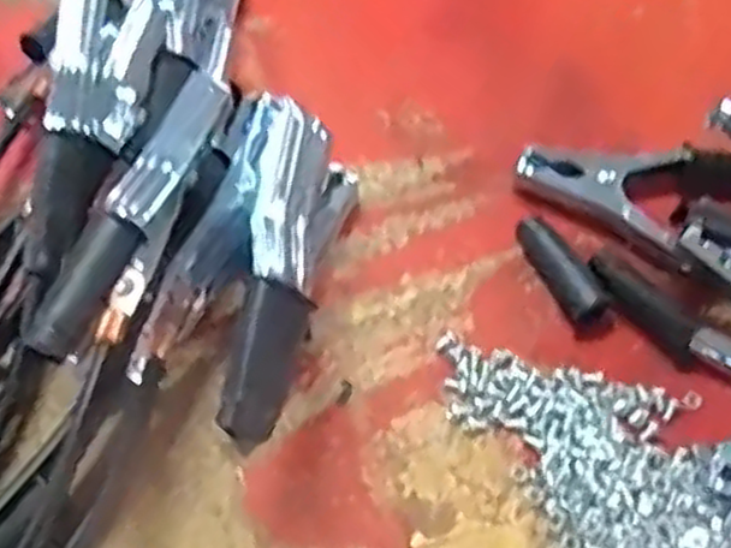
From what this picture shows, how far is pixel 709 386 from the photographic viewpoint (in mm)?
456

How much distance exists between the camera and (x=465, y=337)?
17.99 inches

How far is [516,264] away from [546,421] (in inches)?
3.39

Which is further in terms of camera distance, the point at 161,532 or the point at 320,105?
the point at 320,105

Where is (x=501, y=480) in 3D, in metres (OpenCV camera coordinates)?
(0.063, 0.095, 0.424)

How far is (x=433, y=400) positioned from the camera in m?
0.439

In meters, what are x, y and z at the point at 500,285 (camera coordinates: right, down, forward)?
(0.069, 0.006, 0.470)

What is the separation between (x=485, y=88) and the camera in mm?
541

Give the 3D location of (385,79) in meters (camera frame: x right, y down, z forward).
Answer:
(0.012, -0.114, 0.534)

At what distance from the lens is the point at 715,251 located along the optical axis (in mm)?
443

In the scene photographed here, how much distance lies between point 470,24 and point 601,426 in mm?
262

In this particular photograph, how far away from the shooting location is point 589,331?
0.461 meters

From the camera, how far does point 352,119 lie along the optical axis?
20.36 inches

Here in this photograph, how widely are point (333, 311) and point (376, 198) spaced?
71 mm

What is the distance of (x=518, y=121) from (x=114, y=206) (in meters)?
0.261

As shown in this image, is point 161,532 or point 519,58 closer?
point 161,532

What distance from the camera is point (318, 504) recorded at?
41.3 cm

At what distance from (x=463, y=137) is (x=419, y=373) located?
15.1 centimetres

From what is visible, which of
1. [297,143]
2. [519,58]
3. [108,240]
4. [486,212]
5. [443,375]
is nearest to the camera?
[108,240]

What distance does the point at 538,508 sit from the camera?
418 mm

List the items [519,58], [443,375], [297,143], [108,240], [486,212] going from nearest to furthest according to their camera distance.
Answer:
[108,240]
[297,143]
[443,375]
[486,212]
[519,58]

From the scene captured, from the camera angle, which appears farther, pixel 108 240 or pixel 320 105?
pixel 320 105
